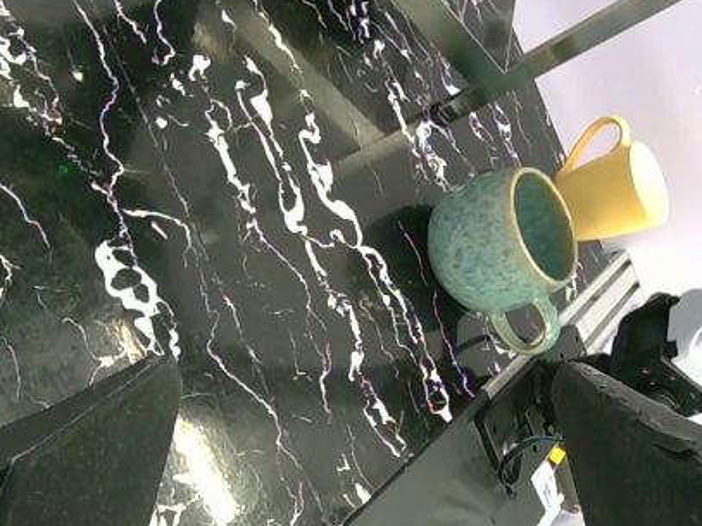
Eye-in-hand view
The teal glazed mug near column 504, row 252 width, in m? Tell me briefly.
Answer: Approximately 0.106 m.
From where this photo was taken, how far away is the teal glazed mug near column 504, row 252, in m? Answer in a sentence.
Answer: The depth is 0.472 m.
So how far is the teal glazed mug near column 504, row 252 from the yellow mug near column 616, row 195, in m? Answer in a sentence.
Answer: The distance is about 0.213 m.
